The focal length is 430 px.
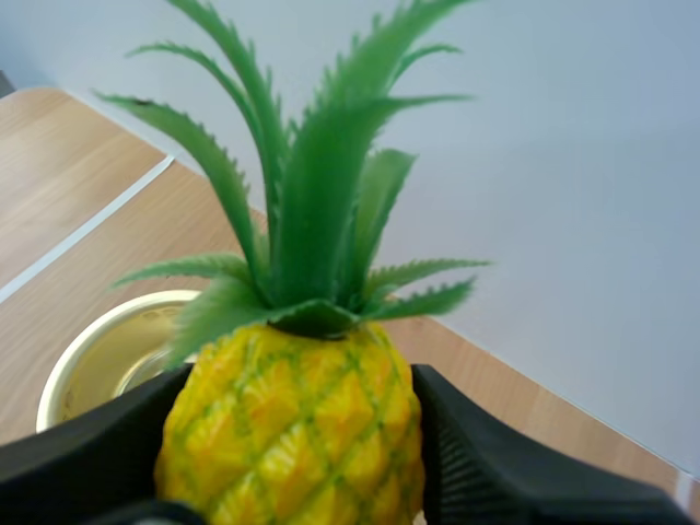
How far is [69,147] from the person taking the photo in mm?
488

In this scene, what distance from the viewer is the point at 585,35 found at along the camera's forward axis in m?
0.18

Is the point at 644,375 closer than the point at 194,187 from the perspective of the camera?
Yes

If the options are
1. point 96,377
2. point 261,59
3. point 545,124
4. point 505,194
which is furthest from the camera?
point 96,377

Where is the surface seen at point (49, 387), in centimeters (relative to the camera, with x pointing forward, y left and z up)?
(29.0, 20.9, -8.4)

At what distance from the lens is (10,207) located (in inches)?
17.32

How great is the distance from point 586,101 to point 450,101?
0.235 feet

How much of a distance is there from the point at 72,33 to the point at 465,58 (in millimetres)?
417

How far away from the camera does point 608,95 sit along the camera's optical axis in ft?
0.63

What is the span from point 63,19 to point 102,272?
0.829 ft

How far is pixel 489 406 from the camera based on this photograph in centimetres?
39.3

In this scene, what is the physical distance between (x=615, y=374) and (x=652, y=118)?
0.23 meters

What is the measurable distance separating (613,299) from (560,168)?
107 mm

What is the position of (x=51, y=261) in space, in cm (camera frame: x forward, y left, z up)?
(41.5, 29.7, 0.5)

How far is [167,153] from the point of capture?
1.633 feet

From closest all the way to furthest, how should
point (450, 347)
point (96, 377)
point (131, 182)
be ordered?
1. point (96, 377)
2. point (450, 347)
3. point (131, 182)

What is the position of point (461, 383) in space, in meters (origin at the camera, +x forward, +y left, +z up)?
(0.401, -0.102, -0.111)

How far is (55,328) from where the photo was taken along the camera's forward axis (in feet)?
1.26

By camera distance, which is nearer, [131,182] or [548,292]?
[548,292]

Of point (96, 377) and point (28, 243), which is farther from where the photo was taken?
point (28, 243)

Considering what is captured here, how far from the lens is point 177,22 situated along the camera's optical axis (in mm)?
321

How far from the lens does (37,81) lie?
0.56m

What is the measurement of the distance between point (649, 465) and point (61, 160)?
0.68 meters
